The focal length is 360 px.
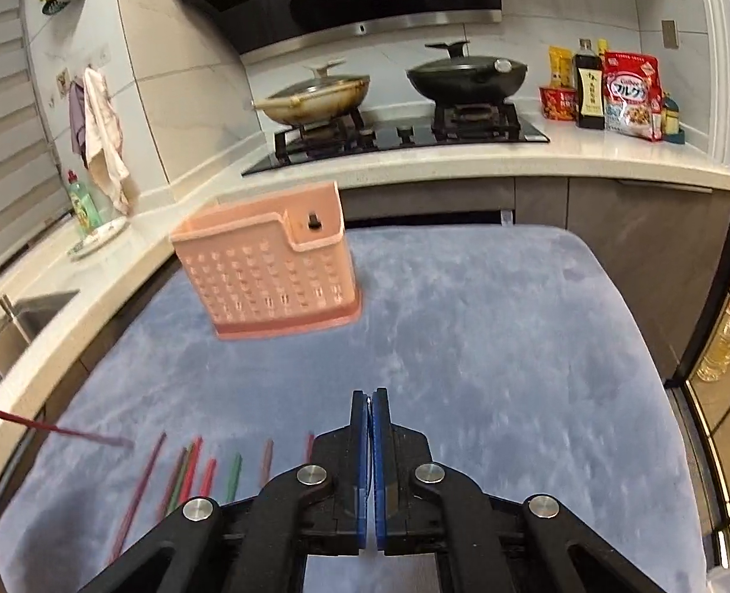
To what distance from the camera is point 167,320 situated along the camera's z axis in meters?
0.491

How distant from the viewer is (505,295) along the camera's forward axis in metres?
0.400

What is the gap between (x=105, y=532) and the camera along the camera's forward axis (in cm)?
22.3

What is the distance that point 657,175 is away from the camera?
0.560m

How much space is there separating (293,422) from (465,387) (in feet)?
0.519

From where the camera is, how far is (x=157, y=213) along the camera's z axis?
81.8cm

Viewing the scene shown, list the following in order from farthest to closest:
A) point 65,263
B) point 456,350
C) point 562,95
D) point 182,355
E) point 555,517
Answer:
point 562,95
point 65,263
point 182,355
point 456,350
point 555,517

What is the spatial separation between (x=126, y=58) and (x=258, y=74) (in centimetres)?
60.7

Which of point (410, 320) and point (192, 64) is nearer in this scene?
point (410, 320)

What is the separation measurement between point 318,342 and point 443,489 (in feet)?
1.090

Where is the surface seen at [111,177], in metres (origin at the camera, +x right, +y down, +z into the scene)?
(-0.680, -0.327, 0.768)

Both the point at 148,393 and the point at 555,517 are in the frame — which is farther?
the point at 148,393

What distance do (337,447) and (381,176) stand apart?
2.260 feet

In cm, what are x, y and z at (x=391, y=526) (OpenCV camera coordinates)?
(0.5, 4.7, 6.5)

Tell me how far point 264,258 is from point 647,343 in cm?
106.7

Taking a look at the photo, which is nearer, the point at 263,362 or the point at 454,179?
the point at 263,362

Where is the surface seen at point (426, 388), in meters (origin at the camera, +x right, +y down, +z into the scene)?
(0.055, 0.082, 0.317)

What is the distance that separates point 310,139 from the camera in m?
0.973

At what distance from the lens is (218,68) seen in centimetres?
97.7

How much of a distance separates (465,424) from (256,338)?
0.260 m

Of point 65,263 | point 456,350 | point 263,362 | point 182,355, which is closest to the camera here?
point 456,350

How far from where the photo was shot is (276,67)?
1113 millimetres

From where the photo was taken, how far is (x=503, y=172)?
0.657 m
